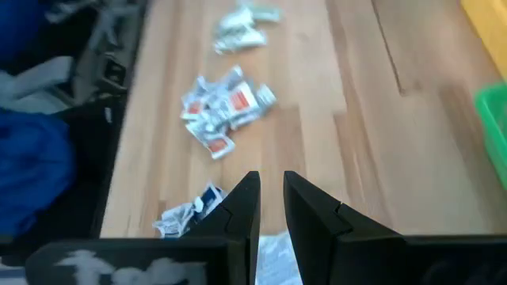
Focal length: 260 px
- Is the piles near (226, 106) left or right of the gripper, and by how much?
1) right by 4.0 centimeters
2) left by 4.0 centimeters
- 2)
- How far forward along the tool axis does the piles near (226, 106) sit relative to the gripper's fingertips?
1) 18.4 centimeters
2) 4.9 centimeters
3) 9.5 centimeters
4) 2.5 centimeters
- 1)
